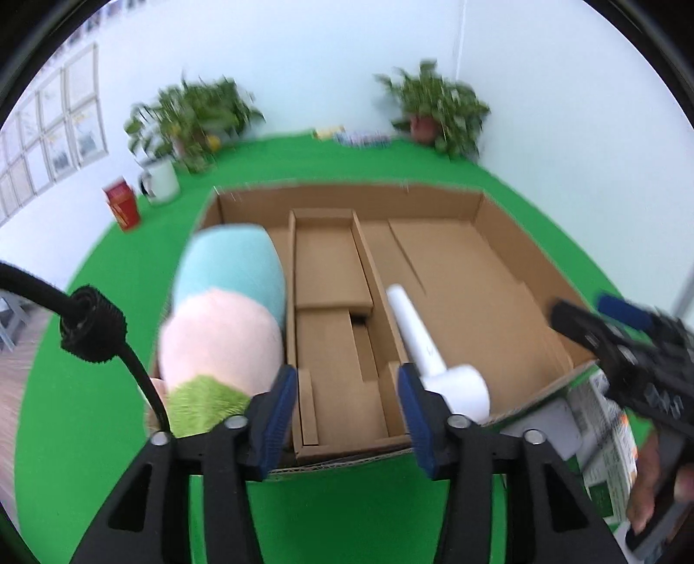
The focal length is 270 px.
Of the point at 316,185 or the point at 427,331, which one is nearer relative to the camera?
the point at 427,331

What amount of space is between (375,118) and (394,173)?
1.571ft

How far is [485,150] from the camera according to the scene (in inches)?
29.52

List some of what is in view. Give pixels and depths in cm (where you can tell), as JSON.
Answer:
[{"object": "mug", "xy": [161, 180]}, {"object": "narrow inner cardboard tray", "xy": [330, 278]}, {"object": "red box", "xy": [124, 208]}, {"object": "dryer", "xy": [434, 356], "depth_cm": 22.1}, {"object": "pastel plush toy", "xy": [226, 313]}, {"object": "printed carton", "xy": [607, 438]}]

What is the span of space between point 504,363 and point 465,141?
2.674 ft

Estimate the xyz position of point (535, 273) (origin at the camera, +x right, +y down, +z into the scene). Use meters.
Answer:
(0.272, -0.038, 0.316)

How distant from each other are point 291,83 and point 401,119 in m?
0.433

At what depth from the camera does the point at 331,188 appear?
0.366 meters

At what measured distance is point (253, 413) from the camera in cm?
7.8

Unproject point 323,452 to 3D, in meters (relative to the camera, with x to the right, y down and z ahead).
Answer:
(-0.014, 0.085, 0.133)

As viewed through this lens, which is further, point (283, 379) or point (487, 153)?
point (487, 153)

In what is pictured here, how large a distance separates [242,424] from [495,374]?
0.784 ft

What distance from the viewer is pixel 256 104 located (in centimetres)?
69.7

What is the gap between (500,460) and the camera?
0.187ft

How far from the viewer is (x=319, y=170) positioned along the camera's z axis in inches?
21.82

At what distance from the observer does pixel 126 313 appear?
0.824 feet

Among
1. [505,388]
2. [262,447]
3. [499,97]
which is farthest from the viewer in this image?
[499,97]

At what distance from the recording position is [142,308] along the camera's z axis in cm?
25.9
